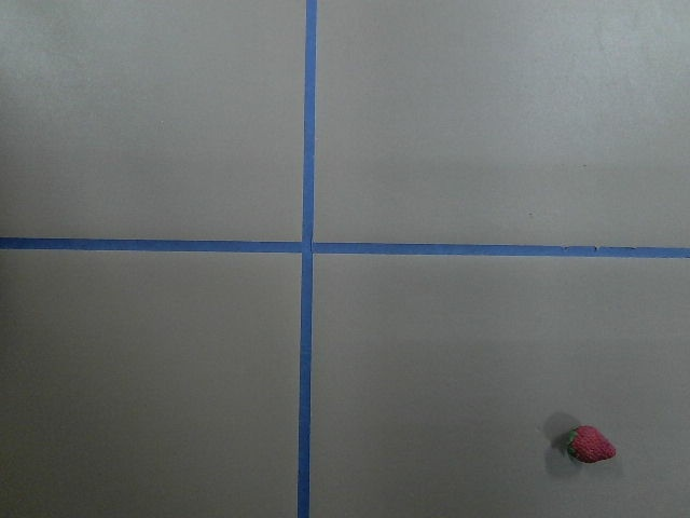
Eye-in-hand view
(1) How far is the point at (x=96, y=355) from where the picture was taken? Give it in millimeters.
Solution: 433 millimeters
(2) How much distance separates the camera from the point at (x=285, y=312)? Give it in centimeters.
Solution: 44.4 centimeters
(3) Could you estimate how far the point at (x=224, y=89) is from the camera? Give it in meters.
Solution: 0.462 meters
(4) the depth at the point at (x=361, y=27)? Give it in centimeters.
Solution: 47.4 centimeters
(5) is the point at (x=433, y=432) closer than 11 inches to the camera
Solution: no
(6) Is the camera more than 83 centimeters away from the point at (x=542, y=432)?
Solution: no
